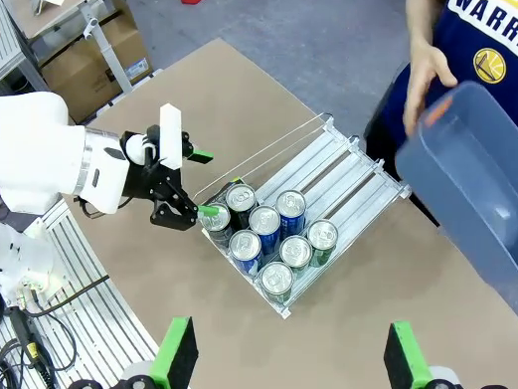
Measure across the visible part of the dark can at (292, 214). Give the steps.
Real size ≈ 4.1 cm
Edge pixels: (279, 214), (304, 214)
Size in pixels = 304 - 279 = 25 px
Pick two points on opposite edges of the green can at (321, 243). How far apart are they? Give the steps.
Real size ≈ 4.2 cm
Edge pixels: (310, 243), (336, 243)
Size in pixels = 336 - 310 = 26 px
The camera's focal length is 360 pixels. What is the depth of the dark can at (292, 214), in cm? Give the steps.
Distance = focal length * real size / size in pixels = 360 * 4.1 / 25 = 59.0 cm
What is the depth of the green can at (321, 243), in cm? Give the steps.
Distance = focal length * real size / size in pixels = 360 * 4.2 / 26 = 58.2 cm
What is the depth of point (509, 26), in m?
0.435
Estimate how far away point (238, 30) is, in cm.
206.1
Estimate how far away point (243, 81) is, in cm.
85.9
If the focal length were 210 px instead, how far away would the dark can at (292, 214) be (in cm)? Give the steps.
Distance = focal length * real size / size in pixels = 210 * 4.1 / 25 = 34.4 cm
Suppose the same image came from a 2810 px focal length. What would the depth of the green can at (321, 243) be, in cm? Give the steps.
Distance = focal length * real size / size in pixels = 2810 * 4.2 / 26 = 453.9 cm
